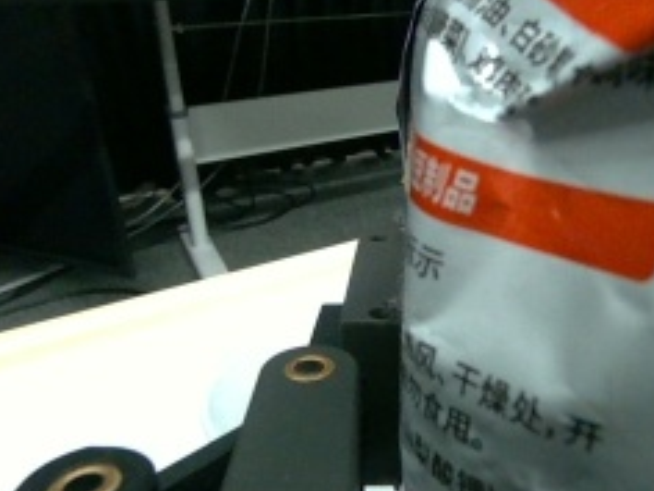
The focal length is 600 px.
which one closer to camera, point (x=306, y=76) or point (x=95, y=26)?
Point (x=95, y=26) is nearer.
which one closer to camera, point (x=48, y=306) or point (x=331, y=217)?
Point (x=48, y=306) is nearer.
depth from camera for point (x=284, y=237)
Roughly is fine.
About 1.8 m.
Next, the distance between point (x=189, y=234) and point (x=48, y=306). Roughly is fine.
approx 0.4 m
Depth estimate for point (x=189, y=226), please. Roughly is fine.
Depth: 1.6 m.
Please report the distance between the lens and point (x=189, y=234). Roughly is fine.
Its depth is about 1.7 m.
Any idea how far point (x=284, y=237) is from point (x=95, y=26)? Roughly is fine.
I'd say 0.7 m.
